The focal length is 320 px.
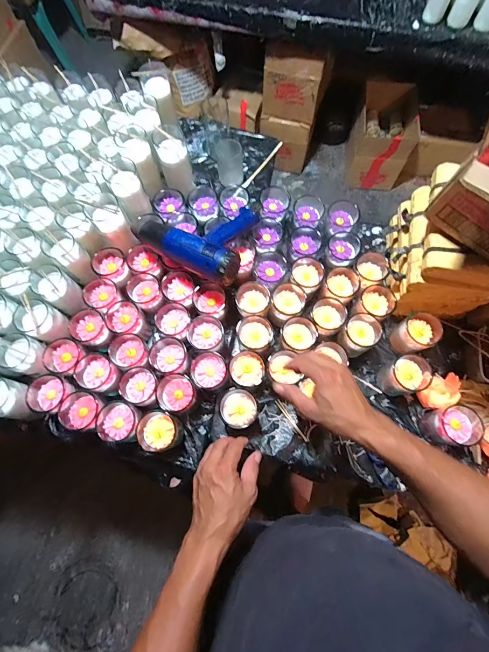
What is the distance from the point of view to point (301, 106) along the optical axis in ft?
4.530

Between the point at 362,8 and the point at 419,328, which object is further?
the point at 362,8

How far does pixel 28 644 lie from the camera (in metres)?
1.077

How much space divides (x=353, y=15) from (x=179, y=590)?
1606 millimetres

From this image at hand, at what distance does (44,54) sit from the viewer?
1.714 meters

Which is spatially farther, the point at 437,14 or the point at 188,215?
the point at 437,14

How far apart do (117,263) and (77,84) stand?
1.653ft

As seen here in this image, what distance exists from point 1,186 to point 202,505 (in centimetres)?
79.5

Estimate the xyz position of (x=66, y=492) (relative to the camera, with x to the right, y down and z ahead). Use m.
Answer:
(-0.683, 0.640, 1.211)

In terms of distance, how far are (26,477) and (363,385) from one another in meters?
1.307

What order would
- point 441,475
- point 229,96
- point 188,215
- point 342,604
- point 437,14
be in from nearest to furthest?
point 342,604, point 441,475, point 188,215, point 437,14, point 229,96

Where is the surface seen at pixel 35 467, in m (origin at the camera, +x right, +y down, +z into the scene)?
(-0.812, 0.551, 1.224)

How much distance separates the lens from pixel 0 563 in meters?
1.168

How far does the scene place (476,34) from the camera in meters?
1.027

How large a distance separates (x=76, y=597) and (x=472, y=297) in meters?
1.542

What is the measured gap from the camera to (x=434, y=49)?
106.0 cm

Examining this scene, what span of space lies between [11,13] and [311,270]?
2.072 metres

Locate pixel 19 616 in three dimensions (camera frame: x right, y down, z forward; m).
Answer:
(-0.792, 1.019, 1.108)

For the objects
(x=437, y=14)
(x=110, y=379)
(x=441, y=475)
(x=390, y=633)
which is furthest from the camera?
(x=437, y=14)

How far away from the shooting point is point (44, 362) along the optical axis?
615 mm

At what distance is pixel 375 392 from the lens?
66.8cm

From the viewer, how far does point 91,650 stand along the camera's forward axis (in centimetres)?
107.1

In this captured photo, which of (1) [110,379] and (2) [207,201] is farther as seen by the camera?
(2) [207,201]
